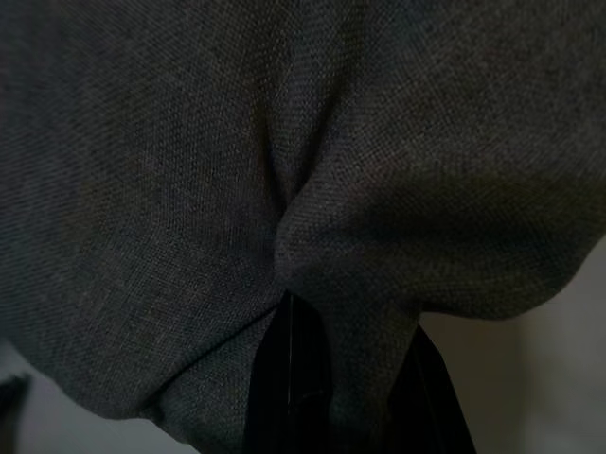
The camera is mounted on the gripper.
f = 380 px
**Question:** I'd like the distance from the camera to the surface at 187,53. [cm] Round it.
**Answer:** Roughly 7 centimetres from the viewpoint.

